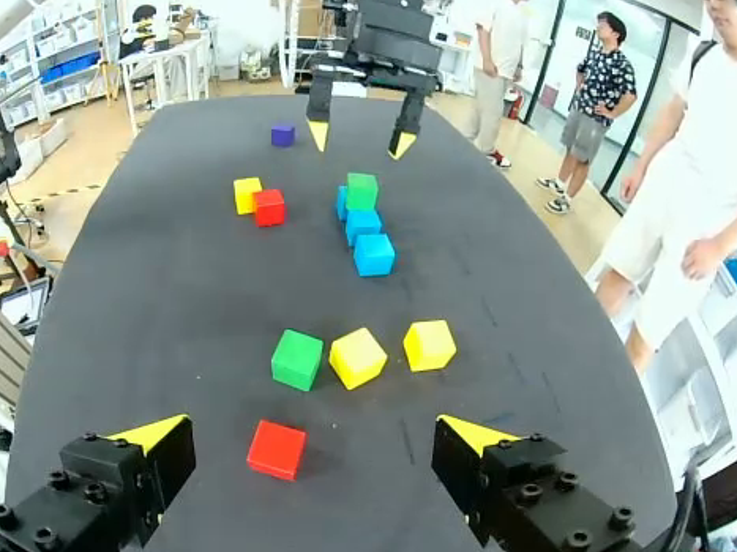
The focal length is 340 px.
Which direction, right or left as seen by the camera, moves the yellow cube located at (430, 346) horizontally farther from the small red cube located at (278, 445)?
right
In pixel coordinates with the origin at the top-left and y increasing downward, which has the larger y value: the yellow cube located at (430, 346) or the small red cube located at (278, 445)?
the small red cube
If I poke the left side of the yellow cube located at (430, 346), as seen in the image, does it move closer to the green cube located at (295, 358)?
no
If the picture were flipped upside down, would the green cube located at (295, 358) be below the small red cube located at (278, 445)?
yes
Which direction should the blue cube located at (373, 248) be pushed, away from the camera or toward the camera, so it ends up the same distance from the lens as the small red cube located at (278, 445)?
toward the camera
